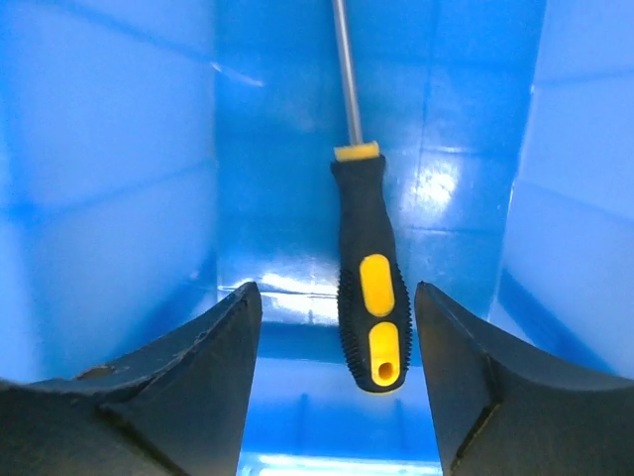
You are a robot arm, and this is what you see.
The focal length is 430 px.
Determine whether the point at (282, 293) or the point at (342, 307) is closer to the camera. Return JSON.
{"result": "point at (342, 307)"}
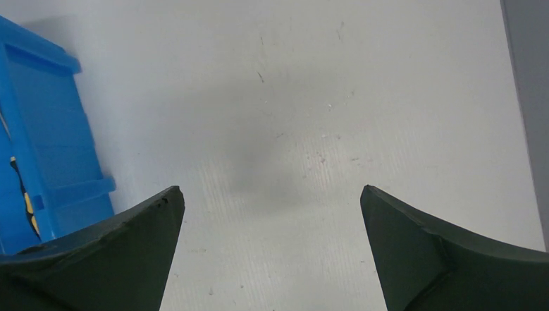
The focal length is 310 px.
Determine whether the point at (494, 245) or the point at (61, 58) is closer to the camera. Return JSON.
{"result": "point at (494, 245)"}
